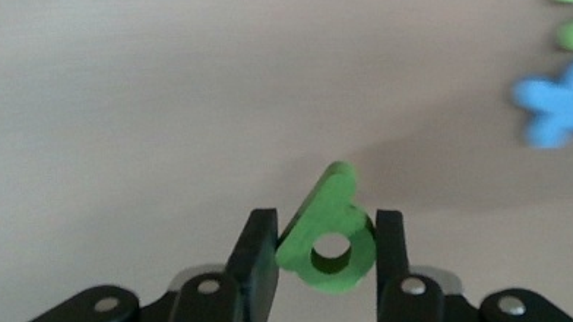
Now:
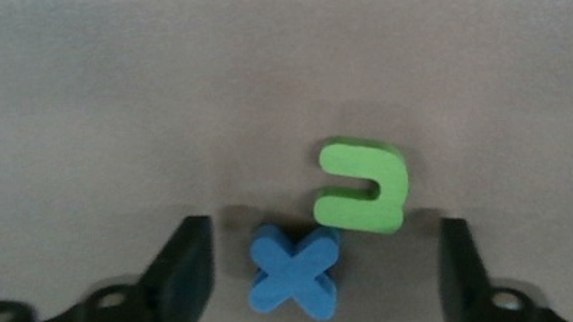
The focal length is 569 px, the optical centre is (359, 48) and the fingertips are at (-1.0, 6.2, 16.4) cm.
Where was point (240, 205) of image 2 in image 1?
[499, 63]
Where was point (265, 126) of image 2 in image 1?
out of view
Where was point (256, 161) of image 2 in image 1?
[498, 23]
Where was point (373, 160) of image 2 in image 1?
out of view
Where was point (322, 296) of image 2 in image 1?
out of view
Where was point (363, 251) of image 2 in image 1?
out of view
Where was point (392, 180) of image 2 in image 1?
out of view
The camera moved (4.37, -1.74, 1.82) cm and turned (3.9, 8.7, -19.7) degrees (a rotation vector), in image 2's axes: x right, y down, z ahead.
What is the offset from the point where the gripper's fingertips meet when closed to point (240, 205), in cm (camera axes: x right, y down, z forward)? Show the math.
Match in image 1: (499, 63)
Lens distortion: small
Without the rotation = (499, 63) rotated by (-3.9, -8.7, 19.7) degrees = (393, 131)
Disparity in x = 393 - 240 = 153 px
Pixels from centre = 393 - 359 = 34 px
Depth = (focal length * move right - pixels from centre * move ahead) / disparity = (569 * 4.37 - 34 * 1.82) / 153 = (2486.53 - 61.88) / 153 = 2424.65 / 153 = 15.8 cm
Right of the camera = (x - centre x) * depth / focal length = (240 - 359) * 15.8 / 569 = -3.3 cm
Down from the camera = (y - centre y) * depth / focal length = (205 - 48) * 15.8 / 569 = 4.4 cm
Offset = (right, down, depth) - fingertips = (-3.3, 4.4, 15.8) - (-1.0, 6.2, 16.4) = (-2.3, -1.8, -0.6) cm
If I closed now, would that point be between the fingertips? no
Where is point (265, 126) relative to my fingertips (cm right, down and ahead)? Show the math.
Match in image 1: out of view, so can't triangulate
Depth by eye ≈ 15.6 cm
Right of the camera = (x - centre x) * depth / focal length = (265 - 359) * 15.6 / 569 = -2.6 cm
Down from the camera = (y - centre y) * depth / focal length = (126 - 48) * 15.6 / 569 = 2.1 cm
Offset = (right, down, depth) - fingertips = (-2.6, 2.1, 15.6) - (-1.0, 6.2, 16.4) = (-1.6, -4.1, -0.8) cm
If I closed now, would that point be between the fingertips? no
